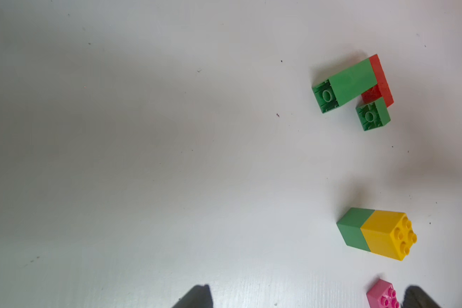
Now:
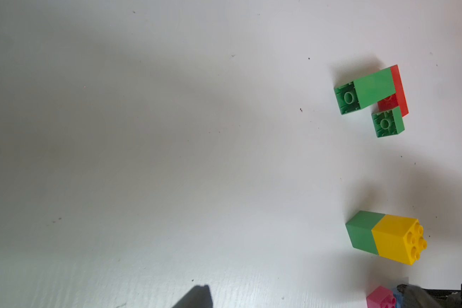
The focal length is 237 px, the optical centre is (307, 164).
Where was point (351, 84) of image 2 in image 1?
[327, 82]
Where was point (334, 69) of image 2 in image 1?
[311, 68]
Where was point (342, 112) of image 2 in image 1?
[323, 110]
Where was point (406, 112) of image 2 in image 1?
[391, 102]
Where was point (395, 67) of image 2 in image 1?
[375, 57]
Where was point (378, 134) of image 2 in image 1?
[365, 127]
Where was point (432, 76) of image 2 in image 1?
[421, 59]
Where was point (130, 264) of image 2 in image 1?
[114, 291]
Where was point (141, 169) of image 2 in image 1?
[115, 199]
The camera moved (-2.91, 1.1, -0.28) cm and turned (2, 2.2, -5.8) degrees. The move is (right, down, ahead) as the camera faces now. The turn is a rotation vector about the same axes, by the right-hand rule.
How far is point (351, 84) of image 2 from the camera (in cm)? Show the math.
Match in image 1: (327, 82)
Lens distortion: small, but non-square pixels can throw off triangulation
Depth ≈ 27.0 cm
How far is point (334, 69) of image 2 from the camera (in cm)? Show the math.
Match in image 1: (311, 68)
Lens distortion: small, but non-square pixels can throw off triangulation
Depth ≈ 28.2 cm
